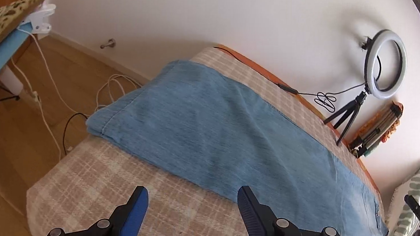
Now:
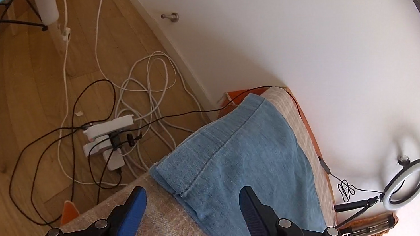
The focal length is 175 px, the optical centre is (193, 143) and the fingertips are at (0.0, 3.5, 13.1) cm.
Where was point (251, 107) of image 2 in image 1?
[164, 71]
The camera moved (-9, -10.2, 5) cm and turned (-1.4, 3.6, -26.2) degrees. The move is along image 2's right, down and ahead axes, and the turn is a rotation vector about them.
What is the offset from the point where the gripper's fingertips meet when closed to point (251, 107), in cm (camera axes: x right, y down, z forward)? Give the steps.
In image 1: (164, 71)
Lens distortion: small
With the camera's turn undone = (164, 71) rotated by (1.4, -3.6, 26.2) degrees = (189, 58)
Disparity in x = 189 - 251 = -62 px
Pixels from centre = 189 - 193 = -4 px
Depth = (focal length * move right - pixels from centre * move ahead) / disparity = (175 * (-9) - (-4) * 5) / (-62) = (-1575 - (-20)) / (-62) = -1555 / (-62) = 25.1 cm
Right of the camera ~ 8.9 cm
Down from the camera ~ -5.5 cm
From the fingertips = (right, down, depth) - fingertips = (8.9, -5.5, 25.1) - (0.0, 3.5, 13.1) = (8.9, -9.0, 12.0) cm
Would closing now pinch that exact spot? no
